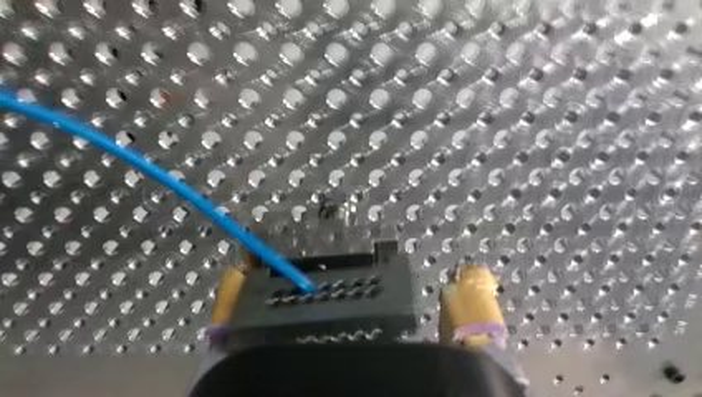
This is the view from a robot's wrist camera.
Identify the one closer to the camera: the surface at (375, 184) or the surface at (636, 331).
surface at (375, 184)
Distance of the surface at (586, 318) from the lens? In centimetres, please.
30.1
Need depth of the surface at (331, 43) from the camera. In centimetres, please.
23.0
